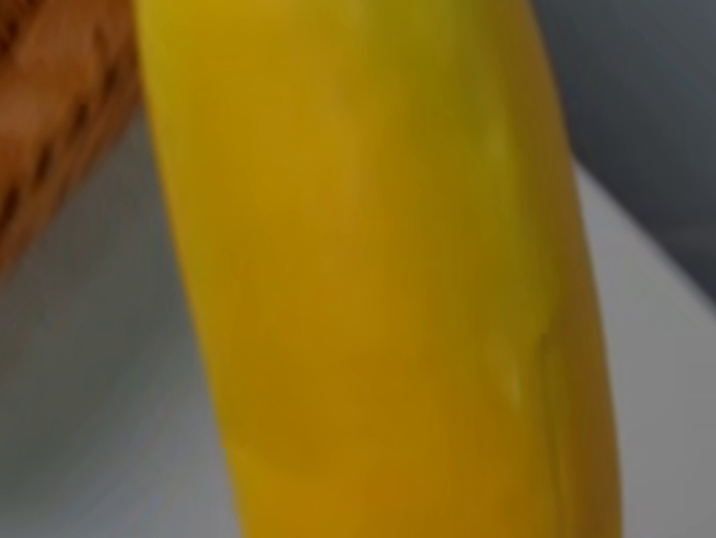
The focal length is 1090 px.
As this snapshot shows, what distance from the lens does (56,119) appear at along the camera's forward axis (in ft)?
0.978

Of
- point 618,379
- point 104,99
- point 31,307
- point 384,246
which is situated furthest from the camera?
point 618,379

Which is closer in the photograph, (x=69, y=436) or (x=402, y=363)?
(x=402, y=363)

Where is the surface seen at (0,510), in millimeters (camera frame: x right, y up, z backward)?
(-110, -75, -343)

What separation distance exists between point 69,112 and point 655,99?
33.7cm

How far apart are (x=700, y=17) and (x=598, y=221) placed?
0.336ft

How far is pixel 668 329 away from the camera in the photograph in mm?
476

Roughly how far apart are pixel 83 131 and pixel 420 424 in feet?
0.774

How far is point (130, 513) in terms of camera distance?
0.361 metres

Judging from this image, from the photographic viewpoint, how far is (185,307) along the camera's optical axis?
14.65 inches

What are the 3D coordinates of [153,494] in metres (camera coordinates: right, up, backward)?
(-0.068, -0.075, -0.364)

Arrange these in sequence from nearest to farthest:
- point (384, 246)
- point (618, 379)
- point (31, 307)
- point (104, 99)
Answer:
point (384, 246)
point (104, 99)
point (31, 307)
point (618, 379)

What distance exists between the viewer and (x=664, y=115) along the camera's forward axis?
1.808 feet

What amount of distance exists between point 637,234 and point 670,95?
9.0 centimetres

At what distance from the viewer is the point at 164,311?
1.204 ft

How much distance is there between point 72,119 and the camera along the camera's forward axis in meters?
0.297

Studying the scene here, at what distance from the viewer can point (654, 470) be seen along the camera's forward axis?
0.462m

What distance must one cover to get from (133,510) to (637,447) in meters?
0.216

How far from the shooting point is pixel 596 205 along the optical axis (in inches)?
18.58

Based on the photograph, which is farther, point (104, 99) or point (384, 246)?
point (104, 99)

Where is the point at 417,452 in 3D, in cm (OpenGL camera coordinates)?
(0.4, -1.3, -7.9)

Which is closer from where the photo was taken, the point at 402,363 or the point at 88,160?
the point at 402,363
